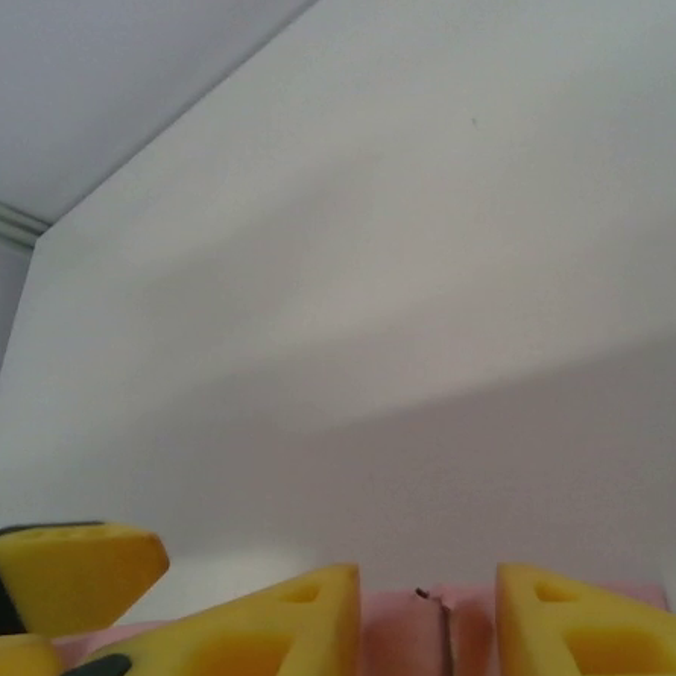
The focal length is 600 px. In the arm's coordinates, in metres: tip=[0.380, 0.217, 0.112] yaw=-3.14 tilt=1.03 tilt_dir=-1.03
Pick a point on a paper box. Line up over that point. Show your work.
Paper box: pixel (432, 666)
Going straight down, the gripper lands at: (658, 587)
Error right in the image ~ -0.009 m
Error up in the image ~ -0.013 m
Image right, in the arm's axes = (cos(yaw), sin(yaw)) = (cos(-3.14), sin(-3.14)) = (-1.000, -0.002)
Image up, in the arm's axes = (-sin(yaw), cos(yaw)) = (0.002, -1.000)
Move = error right * image right + error up * image up = -0.009 * (-1.000, -0.002) + (-0.013) * (0.002, -1.000) = (0.009, 0.013) m
Goal = tip + move = (0.380, 0.217) + (0.009, 0.013) = (0.389, 0.230) m
Length of the move = sqrt(0.009**2 + 0.013**2) = 0.016 m
Lined up to begin with (within 0.02 m)? 0.016 < 0.02, so yes
